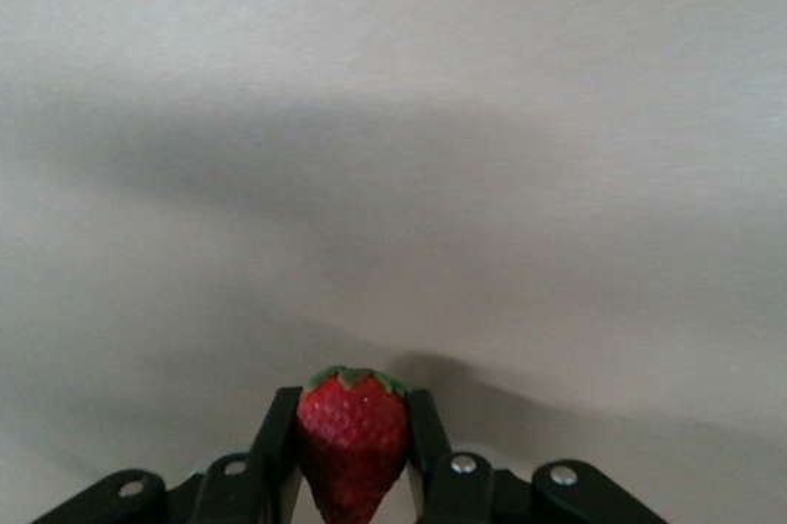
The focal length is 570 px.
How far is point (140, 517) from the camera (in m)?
0.104
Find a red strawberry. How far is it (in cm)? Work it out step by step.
Pixel: (353, 423)
Opposite edges: (298, 452), (405, 452)
Span in pixels = 405 - 298 = 107 px
Real span: about 2.6 cm
Depth = focal length * real span / span in pixels = 570 * 2.6 / 107 = 13.9 cm
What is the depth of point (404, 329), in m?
0.163
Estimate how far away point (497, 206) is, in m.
0.151
